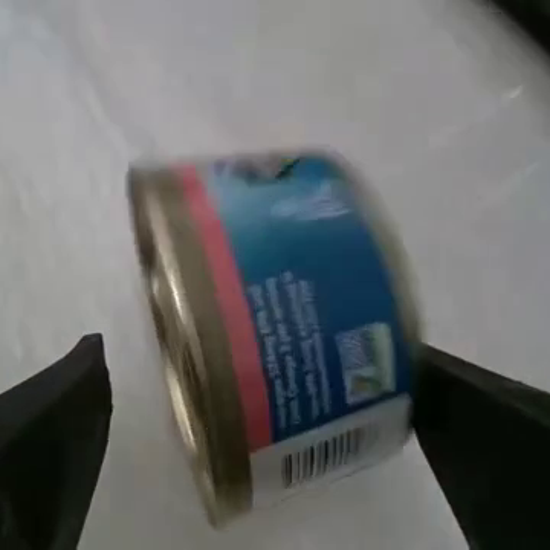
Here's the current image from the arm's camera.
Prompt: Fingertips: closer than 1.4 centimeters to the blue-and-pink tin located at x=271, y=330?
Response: no

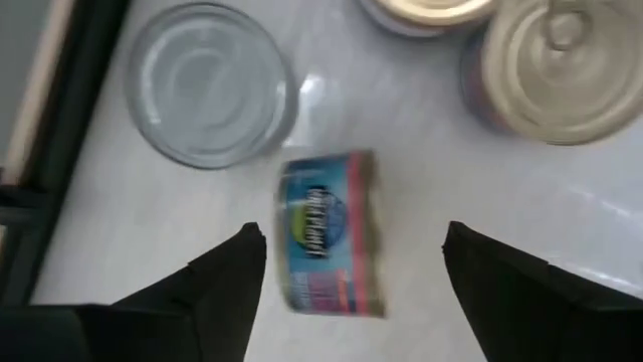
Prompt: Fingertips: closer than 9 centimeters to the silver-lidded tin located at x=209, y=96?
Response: no

